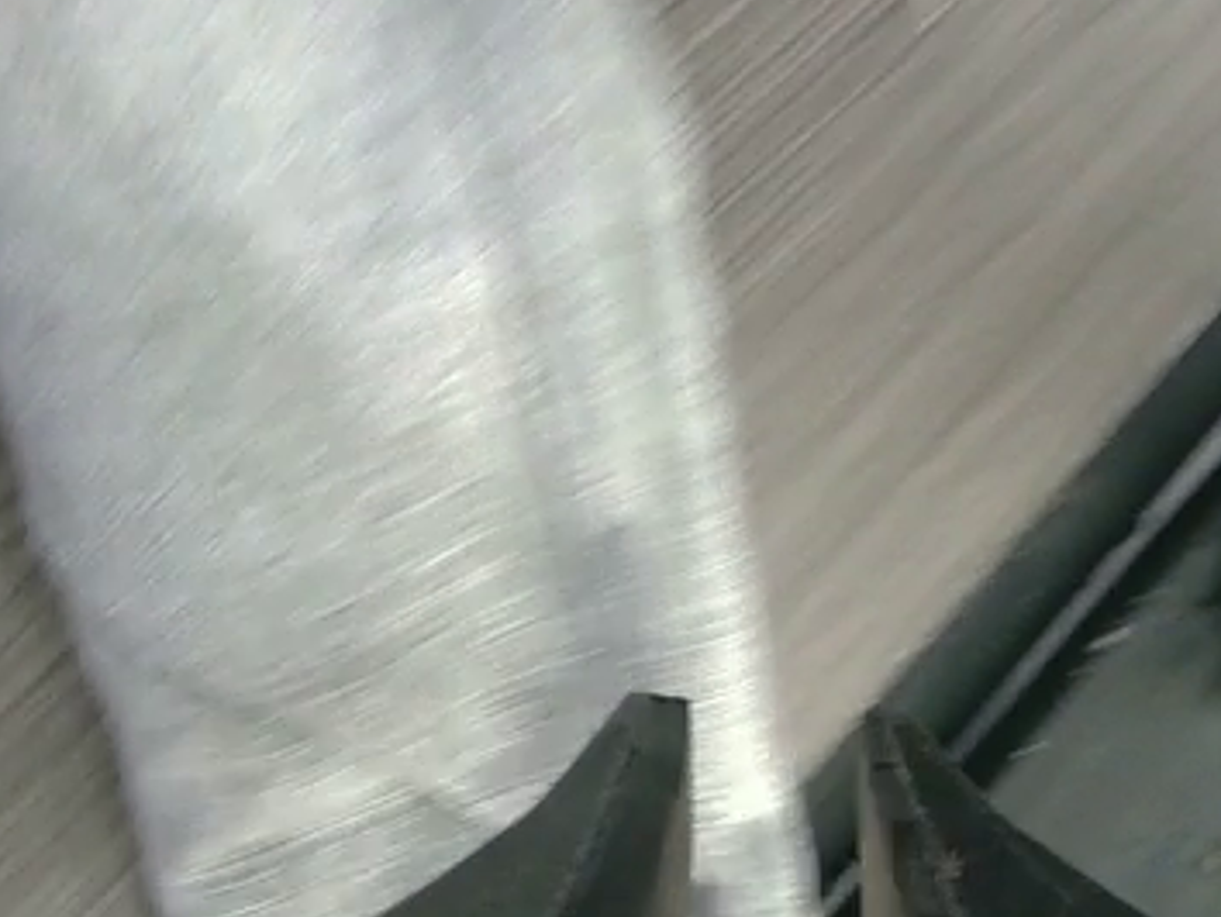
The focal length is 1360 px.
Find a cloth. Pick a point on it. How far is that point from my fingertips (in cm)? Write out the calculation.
Where the fingertips would meet: pixel (769, 725), depth ~ 14.9 cm
Cloth: pixel (270, 60), depth ~ 16.5 cm
Ahead = object depth - fingertip depth = 16.5 - 14.9 = 1.6 cm
Right of the fingertips ~ -6.2 cm
Down from the fingertips ~ -8.0 cm
Total distance = sqrt(ahead**2 + right**2 + down**2) = sqrt(1.6**2 + (-6.2)**2 + (-8.0)**2) = 10.2 cm
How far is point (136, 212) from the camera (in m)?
0.161
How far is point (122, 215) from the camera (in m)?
0.160
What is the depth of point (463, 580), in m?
0.199
